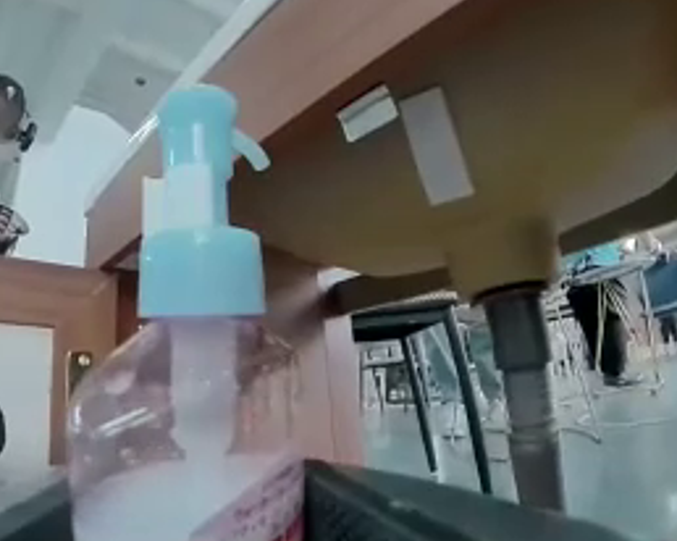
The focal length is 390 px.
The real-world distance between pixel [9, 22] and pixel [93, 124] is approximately 199 centimeters.
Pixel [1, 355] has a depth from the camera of 21 centimeters.
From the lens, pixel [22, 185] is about 240 centimeters away.
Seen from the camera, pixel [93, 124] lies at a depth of 352 centimeters.
